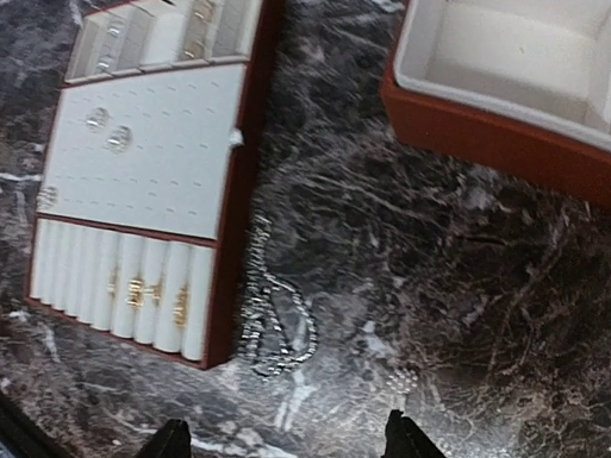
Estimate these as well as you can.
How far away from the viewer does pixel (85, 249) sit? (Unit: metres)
about 0.214 metres
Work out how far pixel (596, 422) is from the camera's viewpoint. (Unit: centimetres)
about 14.1 centimetres
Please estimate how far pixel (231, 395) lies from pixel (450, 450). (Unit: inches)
about 4.5 inches
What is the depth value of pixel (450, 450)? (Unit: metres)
about 0.162 metres
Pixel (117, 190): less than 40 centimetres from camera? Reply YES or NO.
YES
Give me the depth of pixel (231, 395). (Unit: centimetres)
about 20.0 centimetres
